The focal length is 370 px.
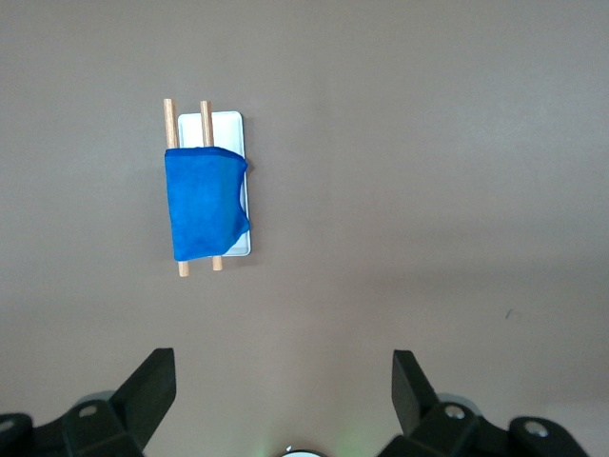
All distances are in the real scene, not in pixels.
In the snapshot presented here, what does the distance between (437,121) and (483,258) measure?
24.3 cm

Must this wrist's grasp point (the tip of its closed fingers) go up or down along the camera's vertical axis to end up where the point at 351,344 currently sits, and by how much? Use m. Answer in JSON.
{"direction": "down", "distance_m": 0.135}

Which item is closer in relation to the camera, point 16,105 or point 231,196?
point 231,196

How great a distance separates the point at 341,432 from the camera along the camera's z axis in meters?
0.677

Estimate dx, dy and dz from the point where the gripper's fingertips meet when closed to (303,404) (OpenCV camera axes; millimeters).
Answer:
(2, 251, 508)

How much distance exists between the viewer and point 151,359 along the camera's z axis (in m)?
0.139

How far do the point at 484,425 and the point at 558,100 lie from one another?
65.2cm

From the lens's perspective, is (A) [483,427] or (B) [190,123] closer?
(A) [483,427]

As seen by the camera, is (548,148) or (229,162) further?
(548,148)

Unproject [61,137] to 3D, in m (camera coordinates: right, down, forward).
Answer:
(-0.420, -0.162, 0.624)

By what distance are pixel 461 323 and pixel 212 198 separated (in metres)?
0.467

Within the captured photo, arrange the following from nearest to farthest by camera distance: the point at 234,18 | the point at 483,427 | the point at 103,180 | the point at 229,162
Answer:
the point at 483,427, the point at 229,162, the point at 234,18, the point at 103,180

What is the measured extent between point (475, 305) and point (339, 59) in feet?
1.546

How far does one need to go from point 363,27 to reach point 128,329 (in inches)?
25.87

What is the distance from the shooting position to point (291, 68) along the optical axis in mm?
595

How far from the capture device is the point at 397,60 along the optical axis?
58.7 cm

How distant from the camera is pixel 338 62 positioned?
591mm

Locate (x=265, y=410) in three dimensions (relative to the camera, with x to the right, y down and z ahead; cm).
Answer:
(-7.8, 32.8, 67.6)

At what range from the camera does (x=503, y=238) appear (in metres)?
0.618

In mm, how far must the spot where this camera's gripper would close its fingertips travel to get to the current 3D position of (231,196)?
433

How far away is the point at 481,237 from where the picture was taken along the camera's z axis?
61.9 cm

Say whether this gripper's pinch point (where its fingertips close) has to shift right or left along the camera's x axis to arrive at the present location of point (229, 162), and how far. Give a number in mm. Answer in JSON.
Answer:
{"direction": "left", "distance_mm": 106}

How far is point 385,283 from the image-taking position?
0.636 metres

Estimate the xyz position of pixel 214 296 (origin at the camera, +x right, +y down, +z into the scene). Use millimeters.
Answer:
(-164, 113, 652)

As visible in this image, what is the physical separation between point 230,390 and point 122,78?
1.886ft

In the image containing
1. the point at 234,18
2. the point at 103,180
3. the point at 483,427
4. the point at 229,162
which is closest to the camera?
the point at 483,427

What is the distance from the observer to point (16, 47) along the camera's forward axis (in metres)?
0.607
